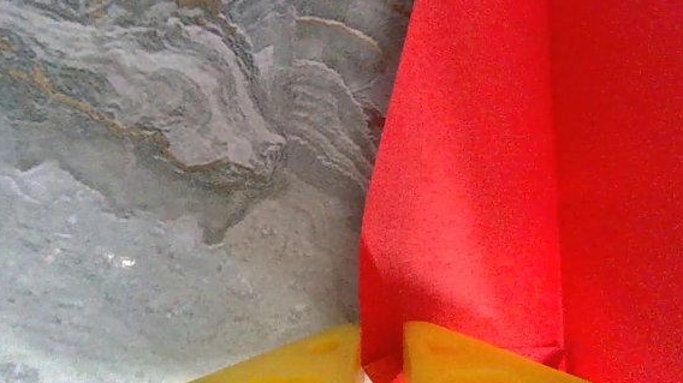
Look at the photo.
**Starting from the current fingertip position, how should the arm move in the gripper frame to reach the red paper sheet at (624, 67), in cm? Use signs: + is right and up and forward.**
(+3.9, +5.4, +0.7)

